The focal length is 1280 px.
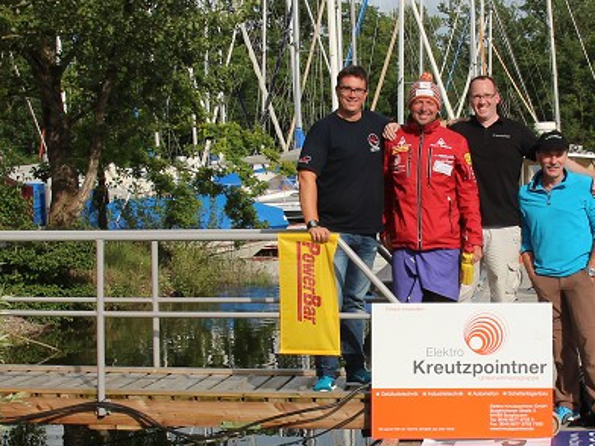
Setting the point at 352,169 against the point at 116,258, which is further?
the point at 116,258

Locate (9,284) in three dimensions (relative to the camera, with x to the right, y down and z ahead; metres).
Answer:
(-4.42, 0.96, 20.06)

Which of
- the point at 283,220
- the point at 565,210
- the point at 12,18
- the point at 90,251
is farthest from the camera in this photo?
the point at 283,220

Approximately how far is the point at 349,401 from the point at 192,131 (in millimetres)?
16979

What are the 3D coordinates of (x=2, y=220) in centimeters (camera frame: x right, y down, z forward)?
(-505, -3, 2237)

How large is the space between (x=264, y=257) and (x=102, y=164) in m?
7.71

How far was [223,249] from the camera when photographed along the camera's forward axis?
1105 inches

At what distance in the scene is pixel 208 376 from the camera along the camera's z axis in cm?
1064

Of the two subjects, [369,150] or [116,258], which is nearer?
[369,150]

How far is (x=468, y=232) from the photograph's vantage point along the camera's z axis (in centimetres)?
903

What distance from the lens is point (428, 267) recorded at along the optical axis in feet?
30.1

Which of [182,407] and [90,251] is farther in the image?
[90,251]

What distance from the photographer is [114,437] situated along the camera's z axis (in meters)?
14.1

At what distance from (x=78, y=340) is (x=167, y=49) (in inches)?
204

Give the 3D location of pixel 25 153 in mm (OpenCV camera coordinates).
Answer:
(-11137, -2810, 53494)

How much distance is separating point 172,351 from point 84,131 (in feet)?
19.9

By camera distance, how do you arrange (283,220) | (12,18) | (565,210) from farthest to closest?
(283,220)
(12,18)
(565,210)

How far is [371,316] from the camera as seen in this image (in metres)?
9.13

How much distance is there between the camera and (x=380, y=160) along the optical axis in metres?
9.20

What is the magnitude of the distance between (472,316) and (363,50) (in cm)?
6517

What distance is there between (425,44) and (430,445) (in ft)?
113

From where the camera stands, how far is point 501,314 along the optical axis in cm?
869

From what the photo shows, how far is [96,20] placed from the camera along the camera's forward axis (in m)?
20.1
